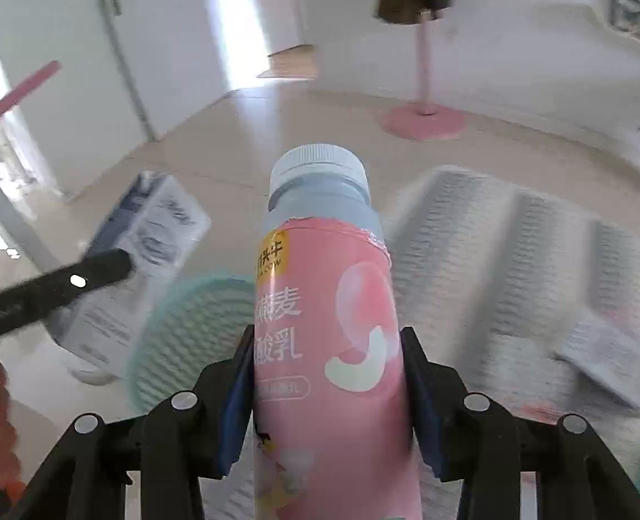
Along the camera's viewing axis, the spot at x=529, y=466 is 5.8 cm out.
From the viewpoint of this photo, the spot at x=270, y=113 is 174.8 cm away.
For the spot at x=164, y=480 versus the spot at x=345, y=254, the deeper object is the spot at x=345, y=254.
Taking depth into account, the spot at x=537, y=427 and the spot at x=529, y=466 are 1.1 cm apart.
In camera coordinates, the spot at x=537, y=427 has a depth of 6.5 cm.
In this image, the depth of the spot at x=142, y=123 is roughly 174.4 cm.
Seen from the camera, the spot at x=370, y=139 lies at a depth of 138.0 cm.
